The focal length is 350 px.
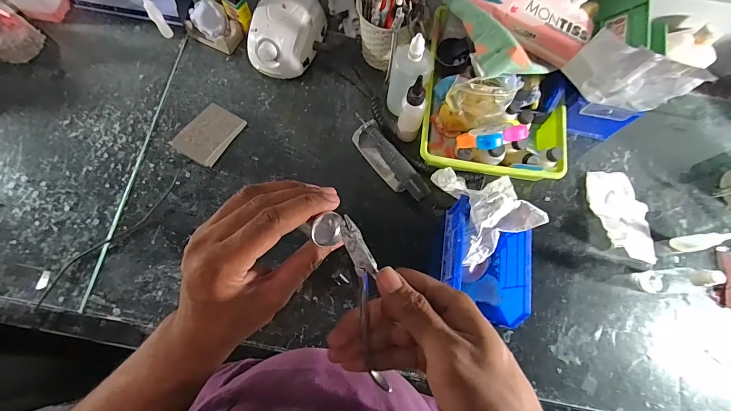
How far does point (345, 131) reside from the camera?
0.610 metres

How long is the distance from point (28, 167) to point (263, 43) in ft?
1.427

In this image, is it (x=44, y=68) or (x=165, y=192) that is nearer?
(x=165, y=192)

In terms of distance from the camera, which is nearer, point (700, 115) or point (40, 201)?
point (40, 201)

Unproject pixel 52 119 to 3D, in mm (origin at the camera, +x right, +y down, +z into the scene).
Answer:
(-532, -145, 599)

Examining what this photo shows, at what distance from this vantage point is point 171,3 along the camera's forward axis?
2.019 feet

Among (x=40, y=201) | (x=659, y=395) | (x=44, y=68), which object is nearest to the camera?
(x=659, y=395)

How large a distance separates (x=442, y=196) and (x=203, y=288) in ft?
1.497

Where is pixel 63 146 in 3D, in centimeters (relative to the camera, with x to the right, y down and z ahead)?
(-50.5, -9.8, 58.9)

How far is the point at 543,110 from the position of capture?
1.886 feet

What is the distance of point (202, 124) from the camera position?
0.577 metres

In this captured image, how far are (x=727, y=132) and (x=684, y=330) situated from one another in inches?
14.96

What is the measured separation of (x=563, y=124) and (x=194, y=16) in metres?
0.645

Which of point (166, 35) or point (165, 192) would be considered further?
point (166, 35)

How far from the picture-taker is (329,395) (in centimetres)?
27.0

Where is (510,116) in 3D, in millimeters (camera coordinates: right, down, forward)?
(221, -136, 539)

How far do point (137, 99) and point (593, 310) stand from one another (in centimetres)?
82.4

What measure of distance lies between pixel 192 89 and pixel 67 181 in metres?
0.248

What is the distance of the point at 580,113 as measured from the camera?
0.566 meters

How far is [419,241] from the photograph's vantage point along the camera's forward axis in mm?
573

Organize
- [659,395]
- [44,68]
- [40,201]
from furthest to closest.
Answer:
1. [44,68]
2. [40,201]
3. [659,395]

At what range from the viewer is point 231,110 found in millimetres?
612

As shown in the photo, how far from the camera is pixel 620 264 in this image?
562 millimetres
